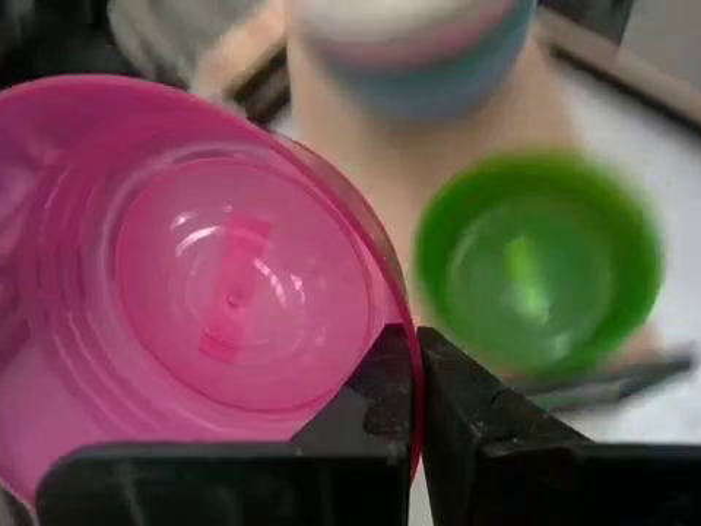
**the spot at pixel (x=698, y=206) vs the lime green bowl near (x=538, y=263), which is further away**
The spot at pixel (x=698, y=206) is further away.

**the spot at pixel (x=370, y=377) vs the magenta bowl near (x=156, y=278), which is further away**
The magenta bowl near (x=156, y=278) is further away.

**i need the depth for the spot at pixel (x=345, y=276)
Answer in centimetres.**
13.2 centimetres, roughly.

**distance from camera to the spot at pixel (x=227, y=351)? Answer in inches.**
Estimated at 5.7 inches.

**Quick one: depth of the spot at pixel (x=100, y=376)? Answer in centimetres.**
Approximately 14.8 centimetres.

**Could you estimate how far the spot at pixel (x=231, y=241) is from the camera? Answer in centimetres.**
Looks like 14.0 centimetres.

